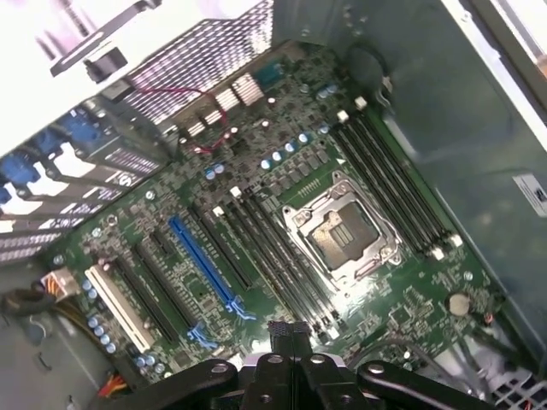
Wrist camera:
Q1. If you measured straight from the surface at column 301, row 248 to the surface at column 132, row 191 with a ruler, what would you get? In inches, please.
A1. 6.4

Q2. The surface at column 368, row 317 — depth? In inches, please.
A2. 12.3

Q3. Estimate how far from the lens the surface at column 307, row 142 is. In inches, please.
A3. 12.3

Q4. I want to know how far the surface at column 326, row 15 is from the camera. In inches, please.
A4. 8.8

Q5. How far is the surface at column 160, row 134 from me, looking through this camera? In inches, please.
A5. 11.3

Q6. From this vantage point, how far off is the surface at column 132, row 191? In inches, please.
A6. 12.2

Q7. distance from the surface at column 160, row 134 to the surface at column 307, row 142? In inches, please.
A7. 5.1

